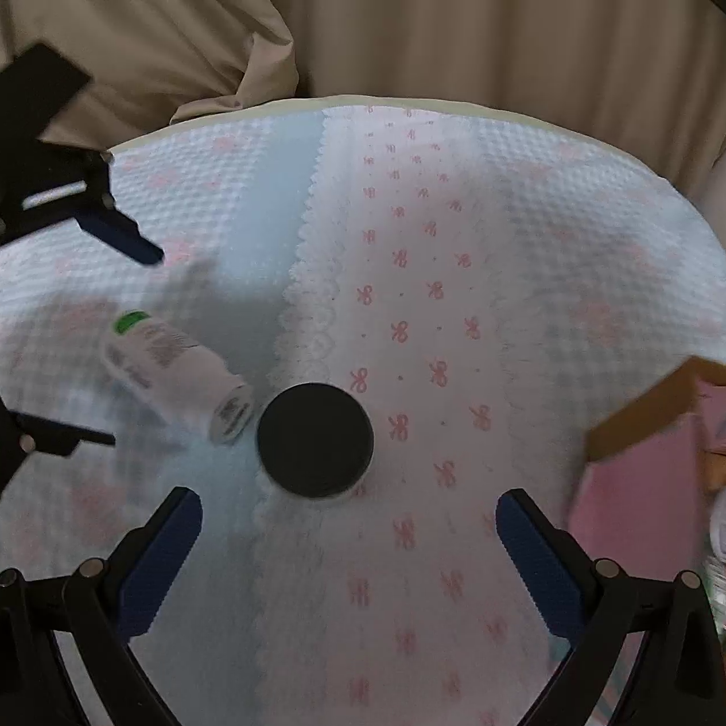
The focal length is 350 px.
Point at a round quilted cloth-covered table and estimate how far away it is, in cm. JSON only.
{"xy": [547, 241], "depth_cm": 24.4}
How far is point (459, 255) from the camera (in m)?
0.240
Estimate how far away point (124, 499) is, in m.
0.180
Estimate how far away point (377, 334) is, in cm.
21.7
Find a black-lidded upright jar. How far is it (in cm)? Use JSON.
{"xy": [315, 439], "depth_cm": 15.2}
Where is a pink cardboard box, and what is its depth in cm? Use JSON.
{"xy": [633, 493], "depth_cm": 11.6}
